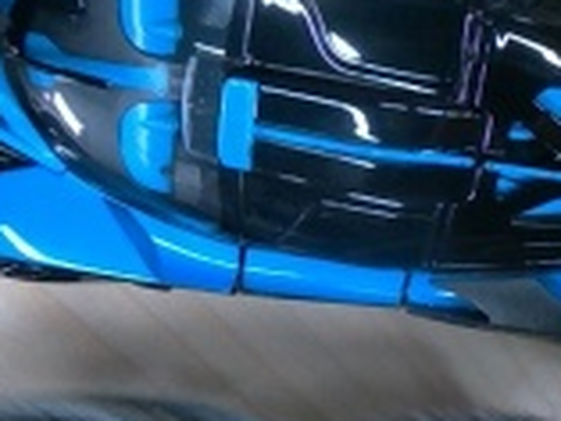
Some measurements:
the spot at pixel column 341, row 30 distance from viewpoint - 8.9 centimeters.
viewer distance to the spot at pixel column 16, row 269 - 11.8 centimeters.
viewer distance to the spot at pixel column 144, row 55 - 10.2 centimeters.
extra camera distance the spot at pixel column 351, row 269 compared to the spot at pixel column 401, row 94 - 2.1 centimeters.
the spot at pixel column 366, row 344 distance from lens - 15.0 centimeters.
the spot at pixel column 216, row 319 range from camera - 15.1 centimeters.
